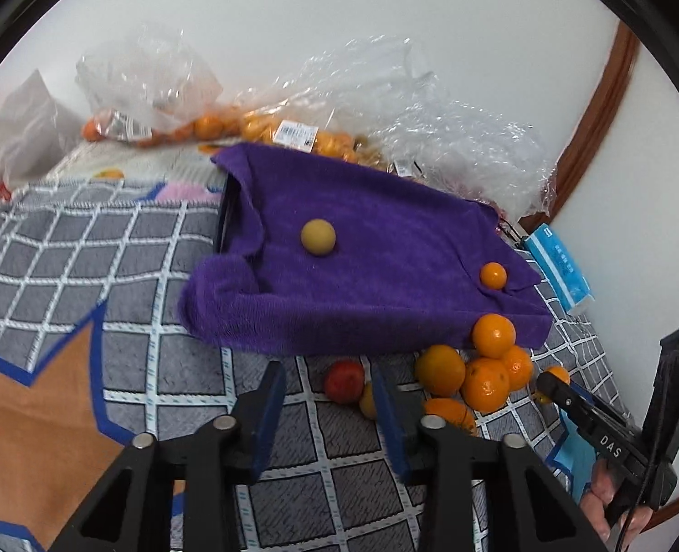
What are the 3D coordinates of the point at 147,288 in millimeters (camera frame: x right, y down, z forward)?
(-116, 5, 141)

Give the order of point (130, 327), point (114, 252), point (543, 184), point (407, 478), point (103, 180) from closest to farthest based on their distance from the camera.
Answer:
1. point (407, 478)
2. point (130, 327)
3. point (114, 252)
4. point (103, 180)
5. point (543, 184)

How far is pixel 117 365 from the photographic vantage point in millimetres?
104

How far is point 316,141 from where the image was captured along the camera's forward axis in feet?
1.125

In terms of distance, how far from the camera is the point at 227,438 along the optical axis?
0.209 ft

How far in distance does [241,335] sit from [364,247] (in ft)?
0.474

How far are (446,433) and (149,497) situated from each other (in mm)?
82

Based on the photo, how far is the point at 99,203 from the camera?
174mm

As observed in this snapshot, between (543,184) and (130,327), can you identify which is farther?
(543,184)

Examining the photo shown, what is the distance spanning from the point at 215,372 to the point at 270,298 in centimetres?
5.0

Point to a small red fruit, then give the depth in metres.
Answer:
(344, 382), 0.136 metres

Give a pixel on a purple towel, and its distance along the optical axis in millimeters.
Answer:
(379, 273), 229 millimeters

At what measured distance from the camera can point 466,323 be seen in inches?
7.04

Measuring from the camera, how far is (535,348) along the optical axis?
249mm

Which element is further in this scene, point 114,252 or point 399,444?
point 114,252

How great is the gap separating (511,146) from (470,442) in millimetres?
375

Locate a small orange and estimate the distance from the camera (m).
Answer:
[493,275], 0.266 m

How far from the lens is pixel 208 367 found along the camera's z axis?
0.418 ft

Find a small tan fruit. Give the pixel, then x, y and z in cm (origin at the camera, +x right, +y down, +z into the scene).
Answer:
(318,236), at (-1.5, -2.9, 20.4)

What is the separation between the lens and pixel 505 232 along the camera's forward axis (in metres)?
0.423

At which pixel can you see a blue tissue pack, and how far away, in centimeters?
(561, 269), 35.8 centimeters

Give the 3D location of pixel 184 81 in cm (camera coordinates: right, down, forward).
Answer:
(-14.1, -18.7, 18.5)
